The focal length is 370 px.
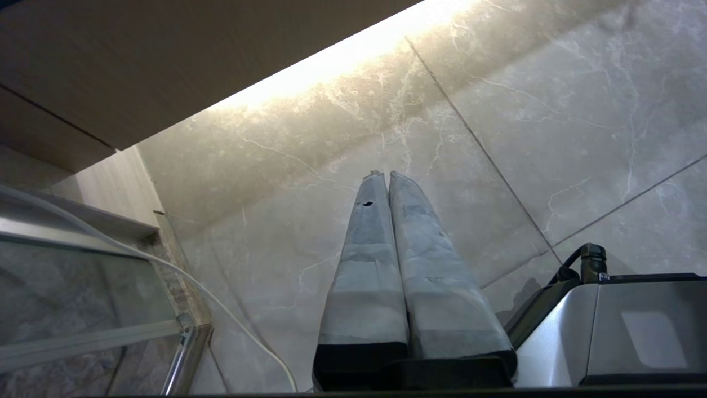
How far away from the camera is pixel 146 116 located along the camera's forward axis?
0.440m

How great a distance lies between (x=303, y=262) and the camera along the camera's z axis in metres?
0.628

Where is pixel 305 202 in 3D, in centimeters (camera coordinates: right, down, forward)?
(-8.8, 0.7, 65.7)

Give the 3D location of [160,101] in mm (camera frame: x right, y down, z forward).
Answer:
(-228, -114, 430)

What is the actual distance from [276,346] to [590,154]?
25.57 inches

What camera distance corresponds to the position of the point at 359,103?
0.705 metres

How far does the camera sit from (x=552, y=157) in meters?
0.666

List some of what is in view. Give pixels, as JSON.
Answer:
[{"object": "glass-fronted shelf", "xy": [78, 310]}]

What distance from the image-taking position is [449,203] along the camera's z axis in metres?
0.649

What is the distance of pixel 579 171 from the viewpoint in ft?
2.156

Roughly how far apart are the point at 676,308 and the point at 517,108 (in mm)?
447

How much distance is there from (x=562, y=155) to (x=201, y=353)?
714 mm

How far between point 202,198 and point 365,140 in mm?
317

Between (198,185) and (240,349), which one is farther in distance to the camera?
(198,185)

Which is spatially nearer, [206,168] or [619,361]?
[619,361]

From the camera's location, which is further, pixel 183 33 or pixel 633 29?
pixel 633 29

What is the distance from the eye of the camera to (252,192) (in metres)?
0.665

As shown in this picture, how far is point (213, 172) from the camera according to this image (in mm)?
677
